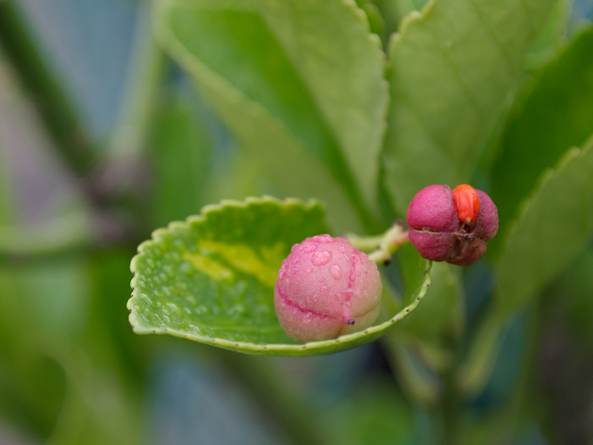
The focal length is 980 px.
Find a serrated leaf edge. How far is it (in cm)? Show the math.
Pixel: (255, 346)
Opposite edges: (130, 267), (399, 321)
Size in pixels = √((399 − 130)² + (321 − 267)²) = 274 px
Real size ≈ 2.2 cm
Distance = focal length × real size / size in pixels = 980 × 2.2 / 274 = 7.9 cm
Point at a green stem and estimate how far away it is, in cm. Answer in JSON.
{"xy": [382, 242], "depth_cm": 8.9}
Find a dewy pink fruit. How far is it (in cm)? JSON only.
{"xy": [326, 289], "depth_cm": 8.1}
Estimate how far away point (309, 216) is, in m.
0.09
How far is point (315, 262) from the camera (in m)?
0.08
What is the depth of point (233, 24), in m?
0.11
